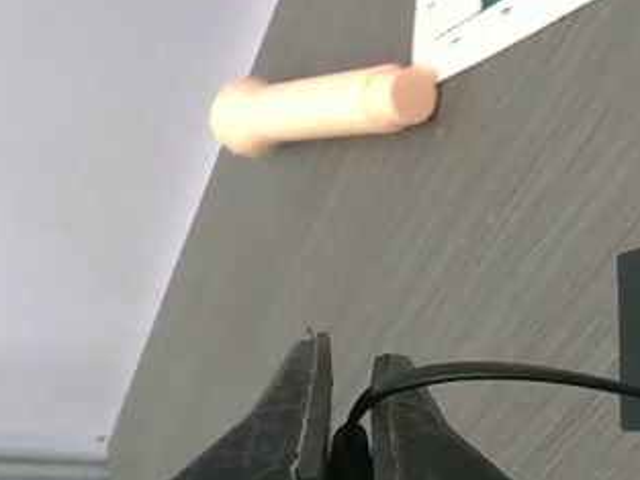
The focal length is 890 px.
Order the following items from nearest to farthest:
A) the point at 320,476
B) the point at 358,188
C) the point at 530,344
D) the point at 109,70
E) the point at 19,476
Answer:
the point at 320,476 → the point at 530,344 → the point at 358,188 → the point at 109,70 → the point at 19,476

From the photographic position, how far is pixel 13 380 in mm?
910

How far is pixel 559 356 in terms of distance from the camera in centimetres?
28.8

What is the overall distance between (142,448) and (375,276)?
1.474 feet

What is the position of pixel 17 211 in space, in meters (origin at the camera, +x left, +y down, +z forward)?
(0.250, -0.023, 0.750)

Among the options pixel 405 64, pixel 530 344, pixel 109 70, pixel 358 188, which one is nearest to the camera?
pixel 530 344

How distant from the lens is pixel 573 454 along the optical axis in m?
0.274

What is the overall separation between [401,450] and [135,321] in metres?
0.806

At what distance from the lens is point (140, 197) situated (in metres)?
0.766

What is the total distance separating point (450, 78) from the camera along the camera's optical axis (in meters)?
0.377

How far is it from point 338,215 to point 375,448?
1.203ft

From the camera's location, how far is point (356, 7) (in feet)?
1.574

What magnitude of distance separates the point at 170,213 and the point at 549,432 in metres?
0.546

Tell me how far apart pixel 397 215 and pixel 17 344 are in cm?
58.1

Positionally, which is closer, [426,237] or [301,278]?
[426,237]

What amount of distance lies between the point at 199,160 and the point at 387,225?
1.203 ft

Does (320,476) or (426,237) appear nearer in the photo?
(320,476)

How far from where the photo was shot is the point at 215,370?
62.1cm

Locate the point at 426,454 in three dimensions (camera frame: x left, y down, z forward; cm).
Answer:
(-1.2, 2.4, 9.6)

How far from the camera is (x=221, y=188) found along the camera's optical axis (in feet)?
2.180

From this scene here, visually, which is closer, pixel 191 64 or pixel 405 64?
pixel 405 64

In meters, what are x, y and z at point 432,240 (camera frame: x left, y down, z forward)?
(-0.048, 0.000, 0.373)

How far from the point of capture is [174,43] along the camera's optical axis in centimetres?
66.7
